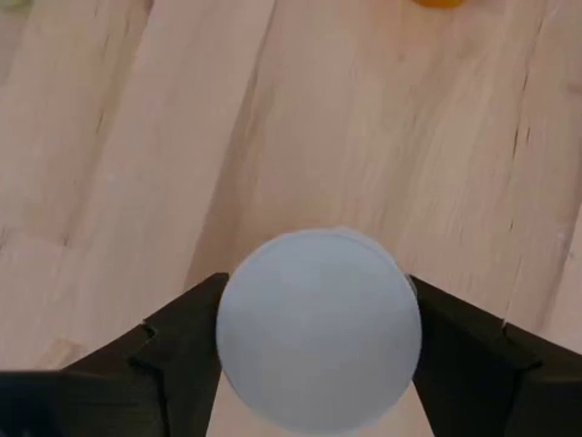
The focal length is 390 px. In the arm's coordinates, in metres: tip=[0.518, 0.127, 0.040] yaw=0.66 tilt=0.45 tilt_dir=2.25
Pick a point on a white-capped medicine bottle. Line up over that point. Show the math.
White-capped medicine bottle: pixel (319, 329)
Spot straight below the gripper: (319, 287)
Offset right in the picture ≈ -0.001 m
Offset up in the picture ≈ -0.007 m
Picture right, in the arm's axes = (cos(yaw), sin(yaw)) = (cos(0.66), sin(0.66)) = (0.790, 0.613)
Picture up, in the arm's axes = (-sin(yaw), cos(yaw)) = (-0.613, 0.790)
Move = offset right × picture right + offset up × picture up = -0.001 × (0.790, 0.613) + (-0.007) × (-0.613, 0.790) = (0.004, -0.006) m
Target = tip + move = (0.518, 0.127) + (0.004, -0.006) = (0.522, 0.121) m
Distance to move = √(0.004² + (-0.006)²) = 0.007 m
Lined up to begin with (within 0.02 m)? 0.007 < 0.02, so yes
